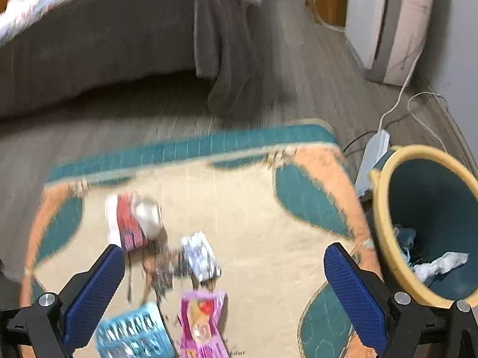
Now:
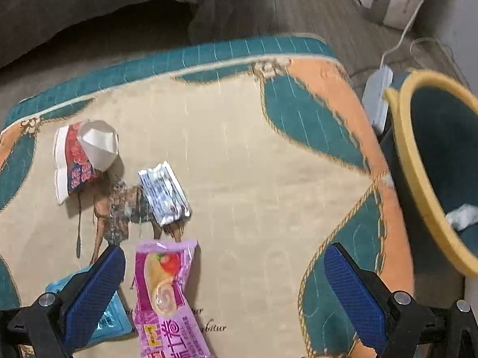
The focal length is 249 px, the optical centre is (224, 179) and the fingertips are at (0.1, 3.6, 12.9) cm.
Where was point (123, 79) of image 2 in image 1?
[162, 159]
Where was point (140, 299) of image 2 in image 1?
[184, 332]
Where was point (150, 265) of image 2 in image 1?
[191, 308]
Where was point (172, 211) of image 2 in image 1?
[207, 271]
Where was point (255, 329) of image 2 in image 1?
[266, 353]
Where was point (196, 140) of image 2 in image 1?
[223, 217]
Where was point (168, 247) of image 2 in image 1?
[205, 296]
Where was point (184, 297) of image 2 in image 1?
[217, 329]
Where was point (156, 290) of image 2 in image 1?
[195, 325]
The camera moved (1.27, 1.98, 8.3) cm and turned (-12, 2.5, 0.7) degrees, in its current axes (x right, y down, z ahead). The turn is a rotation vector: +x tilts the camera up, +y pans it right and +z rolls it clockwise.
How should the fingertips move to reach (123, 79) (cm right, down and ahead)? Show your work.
Same point in image 1: (162, 159)
Lens distortion: too large to triangulate
Depth ≈ 27.0 cm
Right of the camera ≈ -12.4 cm
Down from the camera ≈ -12.3 cm
From the fingertips = (right, down, depth) - fingertips = (-12.4, -12.3, 27.0) - (0.1, 3.6, 12.9) = (-12.5, -15.9, 14.1) cm
Between the fingers? no
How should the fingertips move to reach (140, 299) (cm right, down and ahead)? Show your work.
Same point in image 1: (184, 332)
Lens distortion: too large to triangulate
Depth ≈ 16.1 cm
Right of the camera ≈ -6.3 cm
Down from the camera ≈ 8.9 cm
From the fingertips = (right, down, depth) - fingertips = (-6.3, 8.9, 16.1) - (0.1, 3.6, 12.9) = (-6.4, 5.3, 3.2) cm
Between the fingers? no
